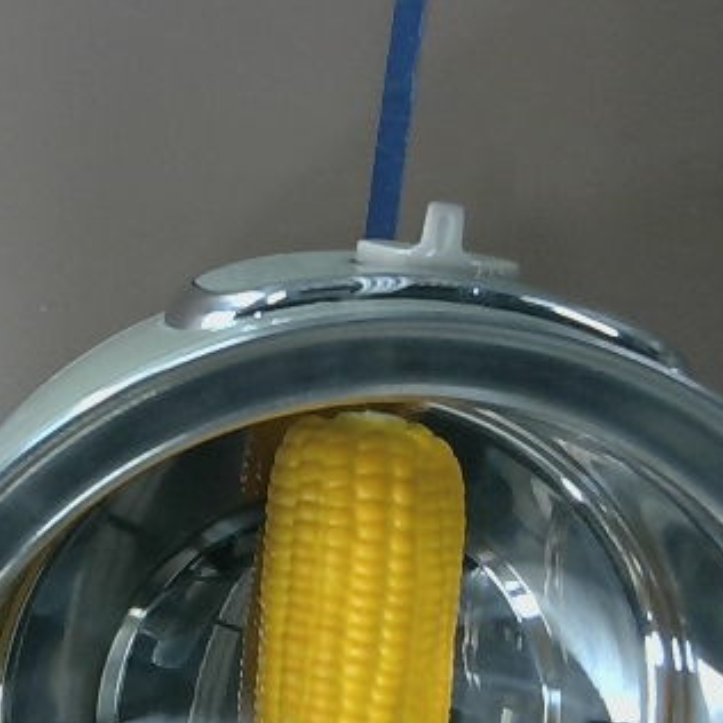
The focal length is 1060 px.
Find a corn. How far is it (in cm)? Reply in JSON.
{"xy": [367, 515], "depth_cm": 24.6}
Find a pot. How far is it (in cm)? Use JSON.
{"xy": [666, 580], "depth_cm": 27.2}
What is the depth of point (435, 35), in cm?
33.0
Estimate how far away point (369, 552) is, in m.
0.245
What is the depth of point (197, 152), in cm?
32.8
